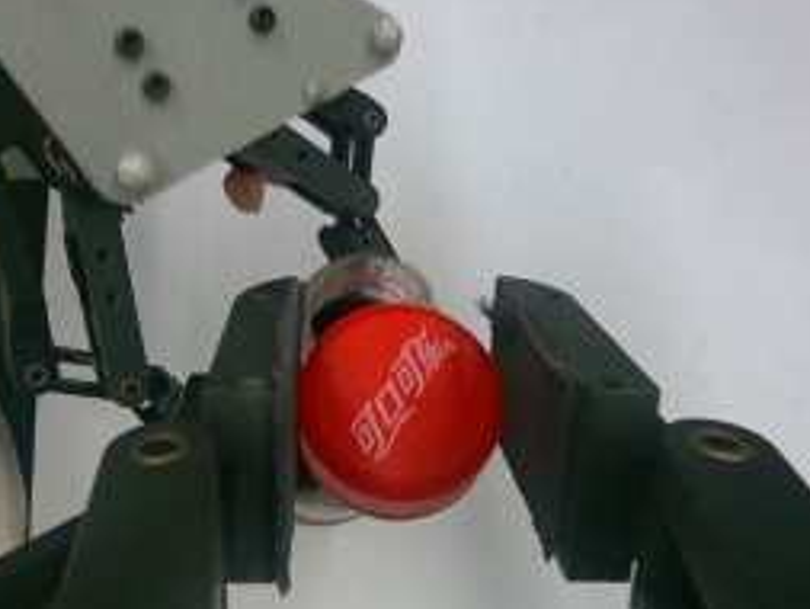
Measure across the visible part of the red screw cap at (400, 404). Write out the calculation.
Physical size ≈ 2.8 cm
Edges: (400, 306), (400, 517)
Size in the image = 517 - 306 = 211 px
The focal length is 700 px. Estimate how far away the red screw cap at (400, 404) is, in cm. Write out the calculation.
Distance from the camera = focal length × physical size / size in the image = 700 × 2.8 / 211 = 9.3 cm
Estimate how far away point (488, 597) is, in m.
0.29
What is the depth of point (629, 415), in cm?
7.3
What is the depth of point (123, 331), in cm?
16.7
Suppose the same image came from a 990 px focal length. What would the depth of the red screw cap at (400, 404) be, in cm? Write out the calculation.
Distance from the camera = focal length × physical size / size in the image = 990 × 2.8 / 211 = 13.1 cm
